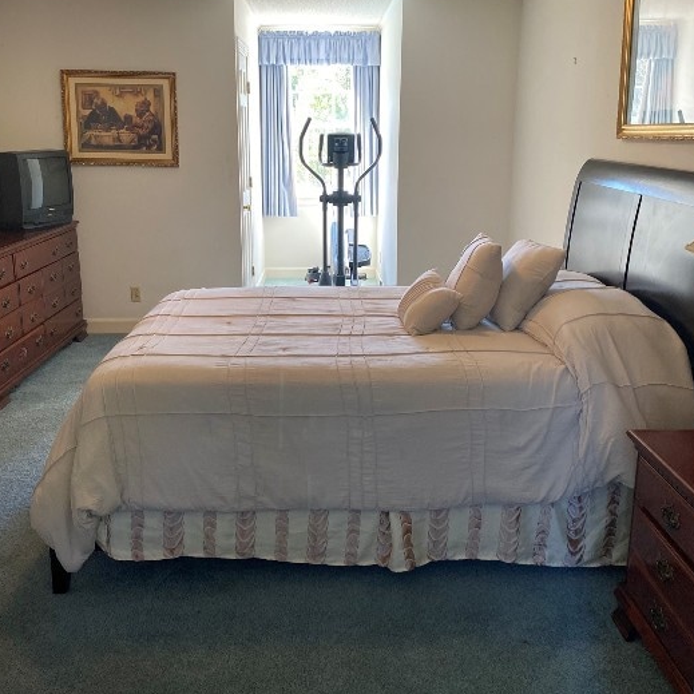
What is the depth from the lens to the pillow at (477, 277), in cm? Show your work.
Edge pixels: (495, 241), (453, 327)
Real size across the view ≈ 35.9 cm
Size in pixels = sqrt((495 - 453)^2 + (327 - 241)^2) = 96 px
Focal length ≈ 730 px
Distance from the camera = focal length * real size / size in pixels = 730 * 35.9 / 96 = 273.0 cm
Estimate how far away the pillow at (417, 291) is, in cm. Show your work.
Edge pixels: (397, 312), (440, 275)
Real size across the view ≈ 23.3 cm
Size in pixels = sqrt((440 - 397)^2 + (312 - 275)^2) = 57 px
Distance from the camera = focal length * real size / size in pixels = 730 * 23.3 / 57 = 298.4 cm
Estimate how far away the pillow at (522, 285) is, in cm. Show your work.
Edge pixels: (529, 241), (509, 331)
Real size across the view ≈ 34.2 cm
Size in pixels = sqrt((529 - 509)^2 + (331 - 241)^2) = 92 px
Distance from the camera = focal length * real size / size in pixels = 730 * 34.2 / 92 = 271.4 cm
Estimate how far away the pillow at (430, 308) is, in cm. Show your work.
Edge pixels: (408, 333), (454, 290)
Real size across the view ≈ 23.5 cm
Size in pixels = sqrt((454 - 408)^2 + (333 - 290)^2) = 63 px
Distance from the camera = focal length * real size / size in pixels = 730 * 23.5 / 63 = 272.3 cm
